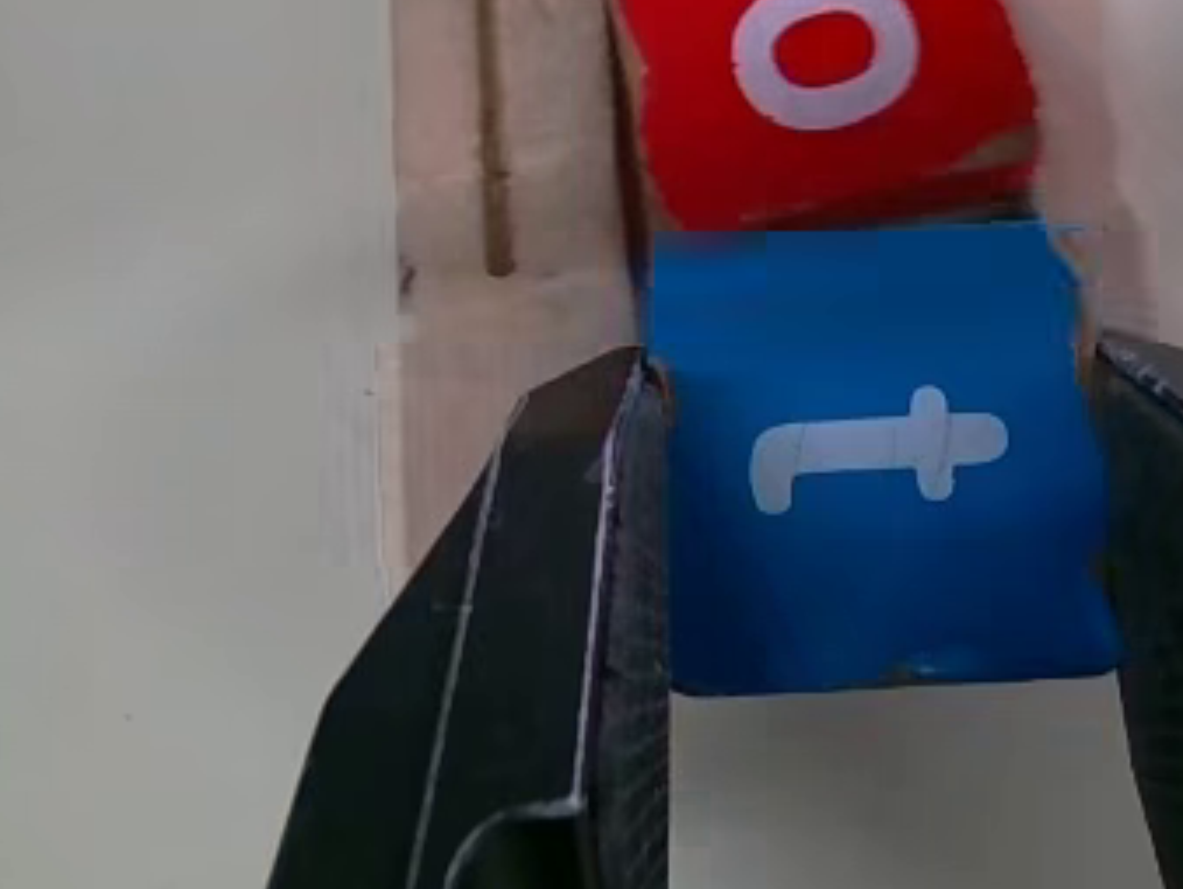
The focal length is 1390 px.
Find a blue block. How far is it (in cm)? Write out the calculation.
Location: (887, 460)
Opposite edges: (864, 231), (897, 682)
Apparent span = sqrt((897 - 864)^2 + (682 - 231)^2) = 452 px
Actual span ≈ 3.2 cm
Depth = focal length * actual span / apparent span = 1390 * 3.2 / 452 = 9.8 cm
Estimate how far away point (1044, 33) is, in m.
0.131
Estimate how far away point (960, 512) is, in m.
0.092
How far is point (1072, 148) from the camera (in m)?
0.127
